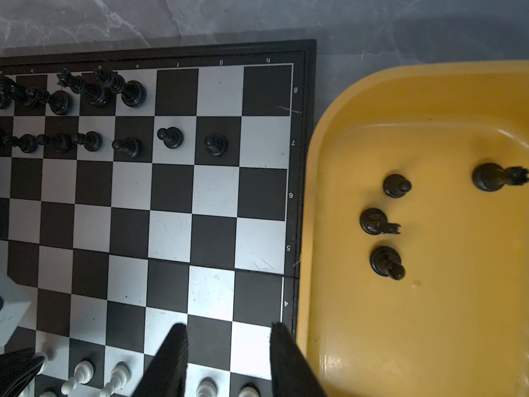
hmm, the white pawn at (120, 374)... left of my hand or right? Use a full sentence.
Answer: With respect to the fingers, the white pawn at (120, 374) is located on the left.
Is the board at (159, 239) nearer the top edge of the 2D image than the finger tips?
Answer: Yes.
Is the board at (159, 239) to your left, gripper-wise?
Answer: yes
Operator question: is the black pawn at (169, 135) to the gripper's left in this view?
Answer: yes
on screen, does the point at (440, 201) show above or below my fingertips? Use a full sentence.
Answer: The point at (440, 201) appears above the fingertips in the picture.
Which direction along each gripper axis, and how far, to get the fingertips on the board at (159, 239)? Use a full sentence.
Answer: You'd move 5.2 cm to the left, 5.2 cm down and 11.6 cm forward.
